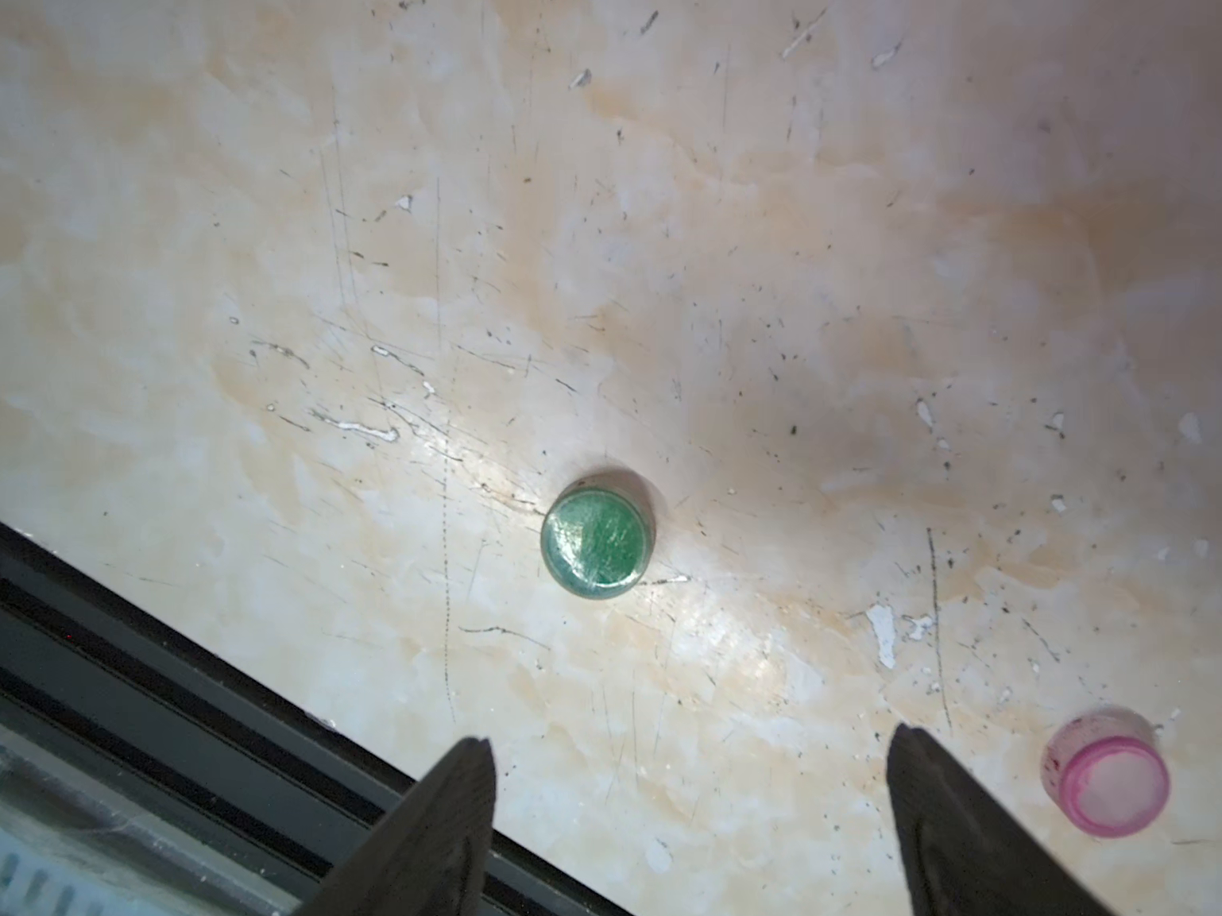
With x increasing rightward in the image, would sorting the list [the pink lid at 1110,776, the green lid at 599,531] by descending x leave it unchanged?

yes

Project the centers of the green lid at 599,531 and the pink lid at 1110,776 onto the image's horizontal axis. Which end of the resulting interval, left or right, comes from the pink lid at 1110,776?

right

